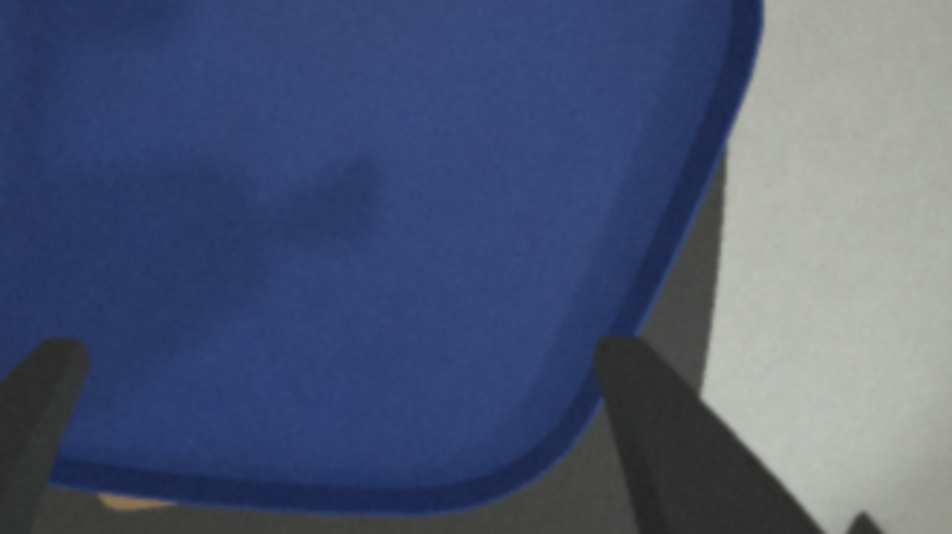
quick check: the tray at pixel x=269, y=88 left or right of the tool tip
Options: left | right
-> left
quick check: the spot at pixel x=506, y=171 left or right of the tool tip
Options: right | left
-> right
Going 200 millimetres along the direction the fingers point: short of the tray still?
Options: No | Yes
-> No
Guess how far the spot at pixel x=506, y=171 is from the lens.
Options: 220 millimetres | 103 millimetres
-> 220 millimetres
